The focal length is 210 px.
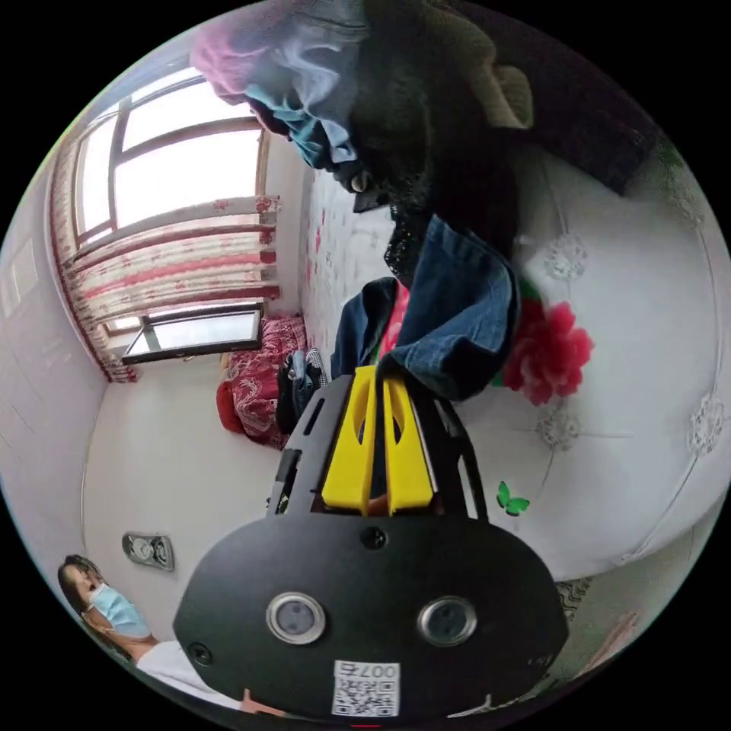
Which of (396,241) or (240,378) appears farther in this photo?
(240,378)

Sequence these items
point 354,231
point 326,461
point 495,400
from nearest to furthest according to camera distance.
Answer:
point 326,461, point 495,400, point 354,231

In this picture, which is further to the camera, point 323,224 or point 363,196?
point 323,224

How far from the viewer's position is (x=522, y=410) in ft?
0.507

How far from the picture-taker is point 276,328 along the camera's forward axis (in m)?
1.875

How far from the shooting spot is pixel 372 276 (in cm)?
43.0

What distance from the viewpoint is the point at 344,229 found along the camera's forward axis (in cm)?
58.2

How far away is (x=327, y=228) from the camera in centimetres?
81.5

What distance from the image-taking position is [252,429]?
162.0 centimetres

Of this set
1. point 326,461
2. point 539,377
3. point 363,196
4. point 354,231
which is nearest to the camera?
point 326,461

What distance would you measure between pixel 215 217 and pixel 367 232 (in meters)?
1.587

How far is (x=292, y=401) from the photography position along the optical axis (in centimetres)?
101.2

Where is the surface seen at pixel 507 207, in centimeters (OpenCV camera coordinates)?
(11.5, -13.8, 12.2)

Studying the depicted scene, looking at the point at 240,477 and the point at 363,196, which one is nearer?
the point at 363,196

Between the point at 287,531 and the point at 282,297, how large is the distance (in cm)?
216.3

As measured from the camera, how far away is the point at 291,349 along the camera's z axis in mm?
1731

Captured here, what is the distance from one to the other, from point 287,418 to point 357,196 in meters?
0.992

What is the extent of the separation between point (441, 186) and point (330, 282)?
2.462ft

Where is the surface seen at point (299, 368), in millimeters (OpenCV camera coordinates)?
(-333, -35, 1018)

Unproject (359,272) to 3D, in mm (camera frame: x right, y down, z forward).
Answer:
(-22, -256, 506)

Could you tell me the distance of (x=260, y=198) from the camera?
3.600 feet

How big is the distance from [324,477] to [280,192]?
1.905 m

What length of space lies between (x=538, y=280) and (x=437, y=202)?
0.112m
